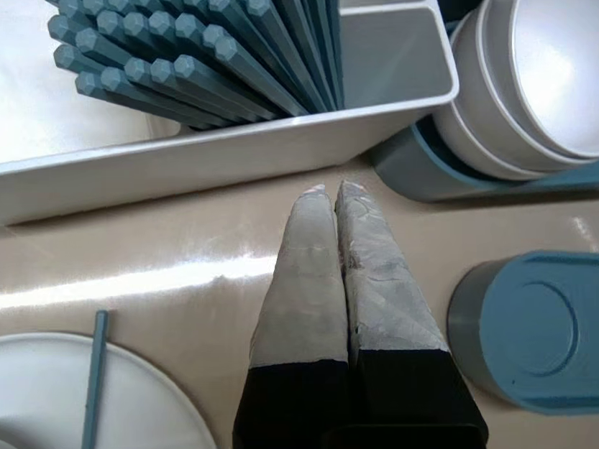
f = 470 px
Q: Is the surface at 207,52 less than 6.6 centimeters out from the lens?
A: No.
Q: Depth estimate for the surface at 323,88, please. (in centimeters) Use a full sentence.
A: The z-distance from the camera to the surface at 323,88 is 23.6 centimeters.
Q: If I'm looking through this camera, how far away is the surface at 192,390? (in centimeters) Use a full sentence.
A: Measured from the camera, the surface at 192,390 is 31.7 centimeters away.
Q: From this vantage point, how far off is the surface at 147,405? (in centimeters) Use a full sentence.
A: The surface at 147,405 appears at a camera distance of 30.2 centimeters.
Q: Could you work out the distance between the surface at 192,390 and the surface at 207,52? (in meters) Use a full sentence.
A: A straight line from the surface at 192,390 to the surface at 207,52 would be 0.242 meters long.
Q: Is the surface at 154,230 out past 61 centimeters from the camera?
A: No.
